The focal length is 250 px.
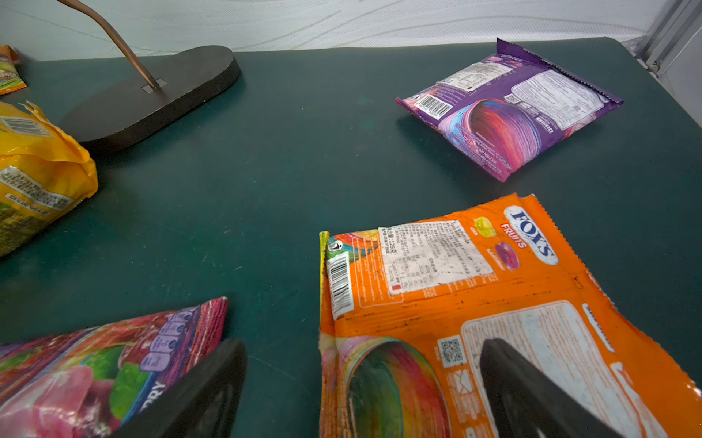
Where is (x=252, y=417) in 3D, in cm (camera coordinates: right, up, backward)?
(-5.9, -10.6, -13.7)

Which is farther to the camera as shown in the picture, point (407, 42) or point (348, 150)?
point (407, 42)

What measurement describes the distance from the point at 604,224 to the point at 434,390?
0.176m

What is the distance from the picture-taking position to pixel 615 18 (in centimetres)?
30.9

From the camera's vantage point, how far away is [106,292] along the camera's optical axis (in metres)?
0.186

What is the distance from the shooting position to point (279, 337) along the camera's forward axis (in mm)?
159

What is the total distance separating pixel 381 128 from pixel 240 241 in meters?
0.178

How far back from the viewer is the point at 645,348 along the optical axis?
0.421 feet

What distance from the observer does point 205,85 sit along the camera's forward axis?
1.063 feet

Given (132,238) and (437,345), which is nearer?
(437,345)

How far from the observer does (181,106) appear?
1.022 feet

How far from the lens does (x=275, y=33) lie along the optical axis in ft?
1.315

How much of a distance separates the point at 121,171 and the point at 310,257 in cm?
24.6

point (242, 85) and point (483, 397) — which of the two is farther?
point (242, 85)

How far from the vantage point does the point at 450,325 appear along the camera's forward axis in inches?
5.13

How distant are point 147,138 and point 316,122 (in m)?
0.208

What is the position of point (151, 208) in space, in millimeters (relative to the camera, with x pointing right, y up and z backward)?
(-196, 5, -231)

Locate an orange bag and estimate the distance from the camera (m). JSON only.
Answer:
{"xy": [474, 289], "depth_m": 0.141}
